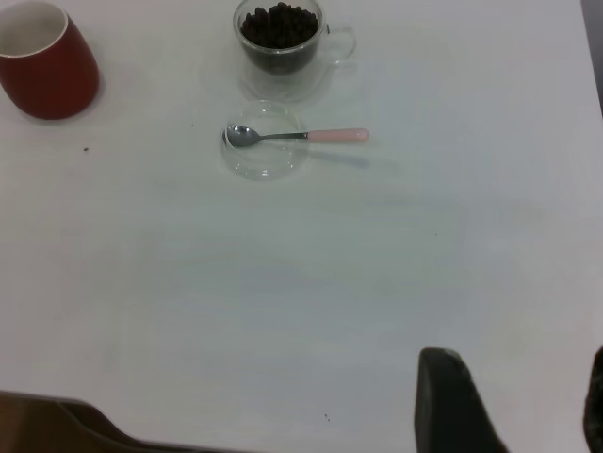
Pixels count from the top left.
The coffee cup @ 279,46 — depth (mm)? 542 millimetres.
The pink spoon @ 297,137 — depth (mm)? 576 millimetres.
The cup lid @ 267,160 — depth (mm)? 565 millimetres.
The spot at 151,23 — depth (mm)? 660 millimetres.
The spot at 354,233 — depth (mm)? 524 millimetres.
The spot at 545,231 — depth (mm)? 518 millimetres.
